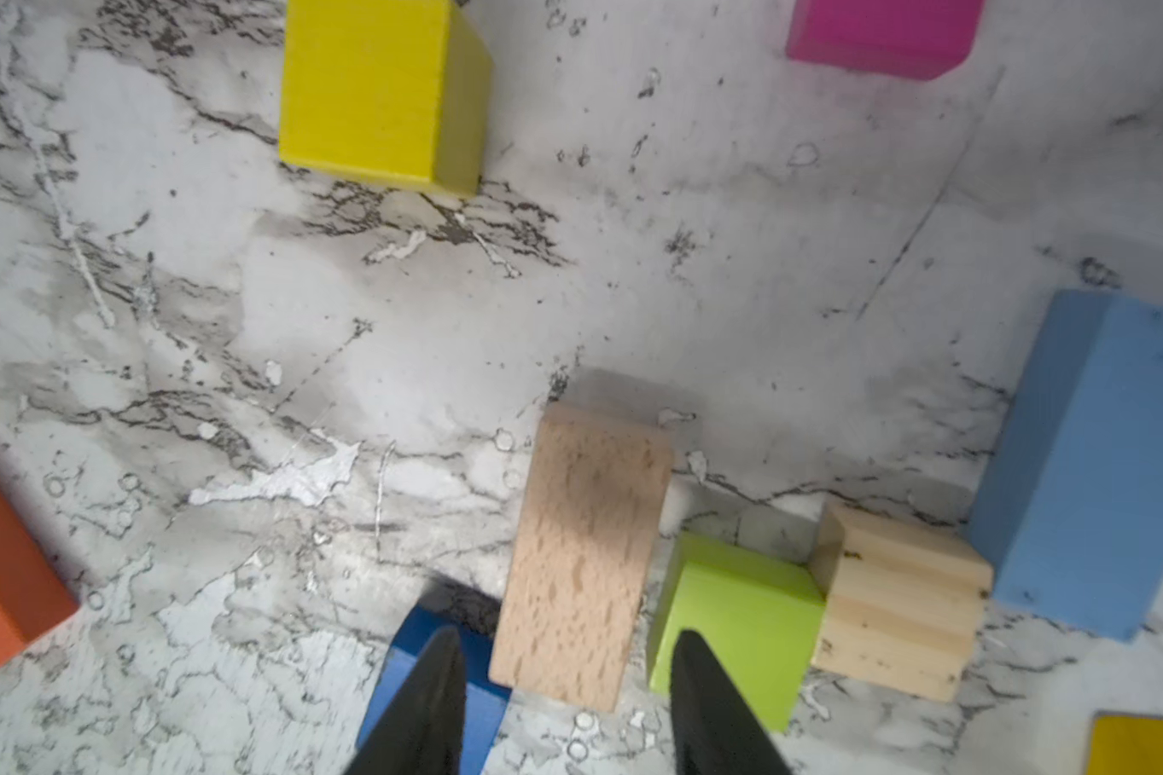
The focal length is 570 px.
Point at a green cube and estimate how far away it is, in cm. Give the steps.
Location: (741, 617)
Endpoints: (657, 608), (812, 655)
Size in pixels = √((812 − 657)² + (655 − 608)²) = 162 px
Physical size ≈ 3.3 cm
Distance = focal length × physical size / size in pixels = 570 × 3.3 / 162 = 11.6 cm
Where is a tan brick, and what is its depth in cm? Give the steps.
Location: (585, 556)
Endpoints: (547, 695), (613, 418)
Size in pixels = √((613 − 547)² + (695 − 418)²) = 285 px
Physical size ≈ 6.1 cm
Distance = focal length × physical size / size in pixels = 570 × 6.1 / 285 = 12.2 cm
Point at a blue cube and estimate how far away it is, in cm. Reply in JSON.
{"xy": [485, 714], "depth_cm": 13.0}
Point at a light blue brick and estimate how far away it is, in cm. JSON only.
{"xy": [1112, 458], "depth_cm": 10.8}
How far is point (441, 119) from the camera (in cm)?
10.1
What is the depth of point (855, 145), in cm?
12.0
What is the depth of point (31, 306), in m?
0.146
